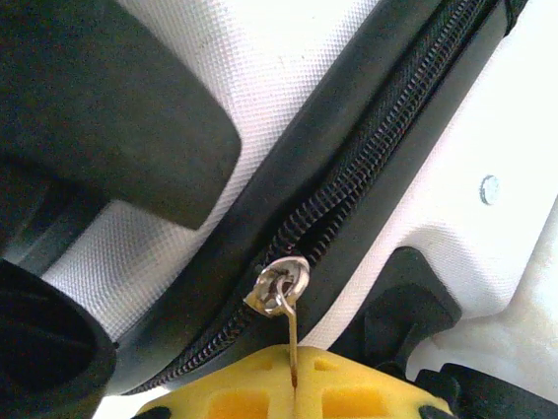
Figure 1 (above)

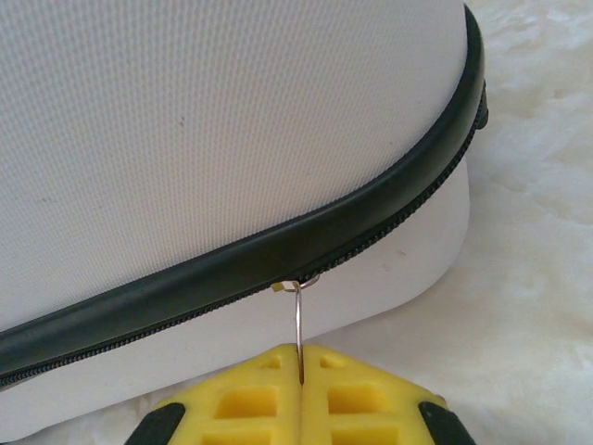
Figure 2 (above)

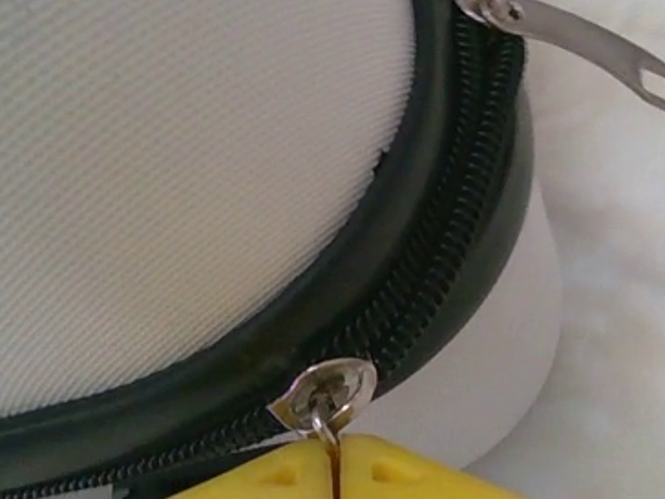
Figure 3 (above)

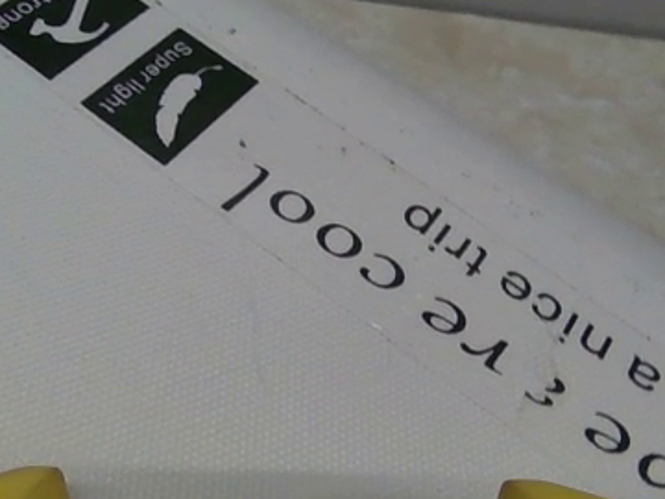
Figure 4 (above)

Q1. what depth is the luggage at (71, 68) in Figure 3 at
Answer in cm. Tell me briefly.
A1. Roughly 5.9 cm.

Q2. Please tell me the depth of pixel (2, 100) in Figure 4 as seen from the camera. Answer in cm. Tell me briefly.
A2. 13.5 cm, roughly.

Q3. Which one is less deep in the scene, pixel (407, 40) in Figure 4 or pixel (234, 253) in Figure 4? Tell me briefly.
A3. Pixel (234, 253) in Figure 4, I think.

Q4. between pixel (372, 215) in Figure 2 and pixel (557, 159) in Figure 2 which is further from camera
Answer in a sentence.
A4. Pixel (557, 159) in Figure 2 is further away.

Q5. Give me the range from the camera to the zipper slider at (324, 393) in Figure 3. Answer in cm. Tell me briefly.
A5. Roughly 8.5 cm.

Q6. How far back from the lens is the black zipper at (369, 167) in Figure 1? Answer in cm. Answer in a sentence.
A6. The camera is 9.2 cm from the black zipper at (369, 167) in Figure 1.

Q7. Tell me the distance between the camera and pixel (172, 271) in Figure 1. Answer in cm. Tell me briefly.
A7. 8.6 cm from the camera.

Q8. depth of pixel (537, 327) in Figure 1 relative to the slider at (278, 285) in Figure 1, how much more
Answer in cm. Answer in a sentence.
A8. Depth difference is 6.9 cm.

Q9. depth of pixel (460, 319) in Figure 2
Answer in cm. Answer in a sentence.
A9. It's about 16.2 cm away.

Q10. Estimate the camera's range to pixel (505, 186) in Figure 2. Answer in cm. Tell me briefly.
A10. About 18.4 cm from the camera.

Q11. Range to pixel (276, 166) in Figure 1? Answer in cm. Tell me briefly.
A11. Somewhere near 8.6 cm.

